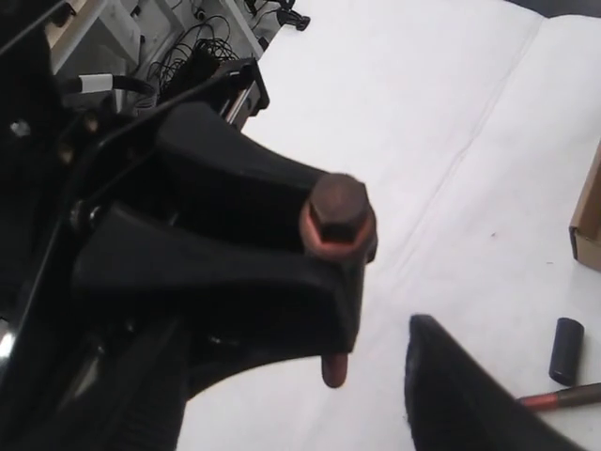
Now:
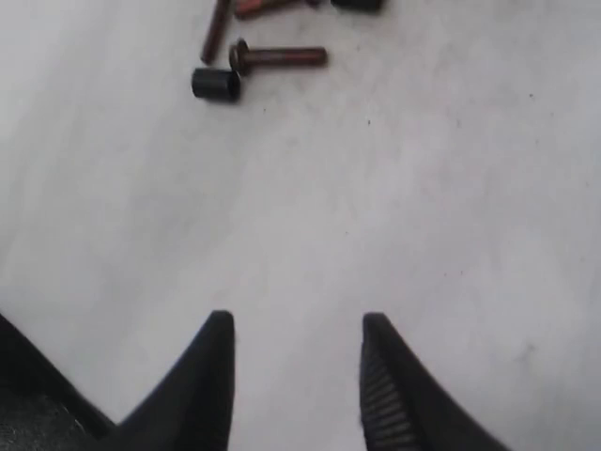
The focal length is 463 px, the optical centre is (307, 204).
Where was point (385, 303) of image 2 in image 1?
out of view
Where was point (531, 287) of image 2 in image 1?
out of view
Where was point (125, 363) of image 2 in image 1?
out of view
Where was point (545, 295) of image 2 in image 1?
out of view
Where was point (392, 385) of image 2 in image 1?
on the gripper
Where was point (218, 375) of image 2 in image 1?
on the gripper
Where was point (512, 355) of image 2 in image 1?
out of view
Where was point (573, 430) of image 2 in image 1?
out of view
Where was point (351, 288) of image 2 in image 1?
out of view
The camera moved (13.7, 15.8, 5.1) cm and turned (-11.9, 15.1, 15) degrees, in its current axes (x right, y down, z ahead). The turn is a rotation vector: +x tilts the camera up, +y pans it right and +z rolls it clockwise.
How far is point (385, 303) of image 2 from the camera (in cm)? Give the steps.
In image 1: out of view, so can't triangulate
Depth by eye ≈ 23.4 cm
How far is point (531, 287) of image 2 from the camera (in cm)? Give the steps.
In image 1: out of view, so can't triangulate
Depth by eye ≈ 20.9 cm
